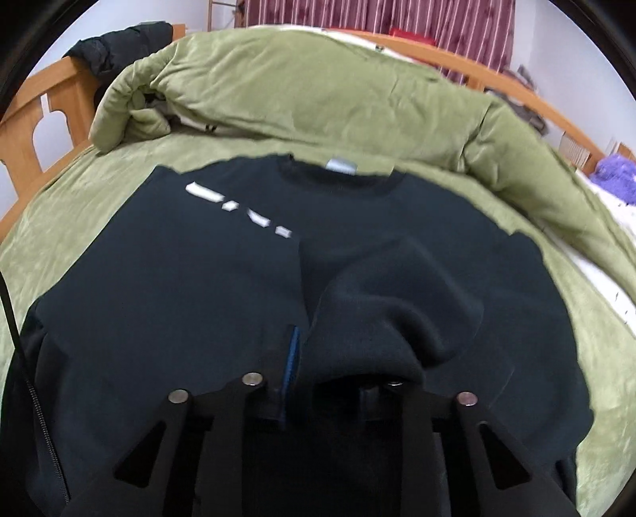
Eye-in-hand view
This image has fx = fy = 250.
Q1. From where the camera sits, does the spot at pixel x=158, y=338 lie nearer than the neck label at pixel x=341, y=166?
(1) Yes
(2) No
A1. (1) Yes

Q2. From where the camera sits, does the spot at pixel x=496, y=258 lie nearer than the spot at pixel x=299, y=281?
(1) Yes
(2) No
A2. (2) No

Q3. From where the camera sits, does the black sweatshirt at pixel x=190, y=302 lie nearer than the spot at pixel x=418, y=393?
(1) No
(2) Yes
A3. (1) No

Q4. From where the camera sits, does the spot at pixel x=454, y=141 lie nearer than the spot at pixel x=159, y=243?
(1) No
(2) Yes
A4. (1) No

